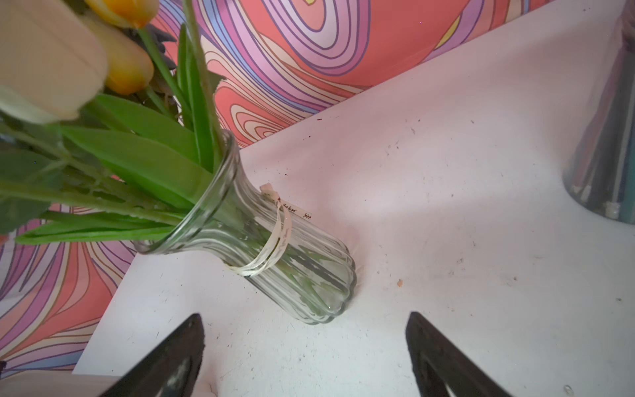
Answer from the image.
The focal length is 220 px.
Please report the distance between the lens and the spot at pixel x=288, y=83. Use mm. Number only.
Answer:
544
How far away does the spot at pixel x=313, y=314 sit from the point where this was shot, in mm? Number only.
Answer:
243
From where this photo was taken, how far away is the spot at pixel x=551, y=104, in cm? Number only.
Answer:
26.2
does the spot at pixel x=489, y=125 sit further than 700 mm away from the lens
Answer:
No
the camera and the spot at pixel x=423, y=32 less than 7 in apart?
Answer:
No
